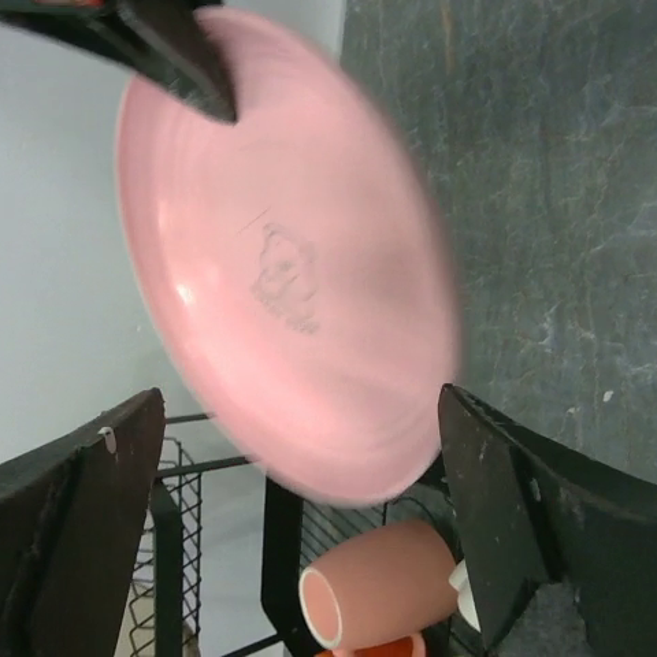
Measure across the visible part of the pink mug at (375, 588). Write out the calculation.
True span ≈ 12.4 cm
Edge pixels: (304, 617), (454, 557)
Span in pixels = √((454 - 304)² + (617 - 557)²) = 162 px
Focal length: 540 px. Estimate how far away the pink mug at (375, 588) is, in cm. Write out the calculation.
Depth = focal length × true span / span in pixels = 540 × 12.4 / 162 = 41.3 cm
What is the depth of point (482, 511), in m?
0.112
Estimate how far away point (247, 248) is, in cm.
25.1
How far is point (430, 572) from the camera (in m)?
0.404
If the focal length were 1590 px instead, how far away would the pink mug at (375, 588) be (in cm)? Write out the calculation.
Depth = focal length × true span / span in pixels = 1590 × 12.4 / 162 = 121.7 cm
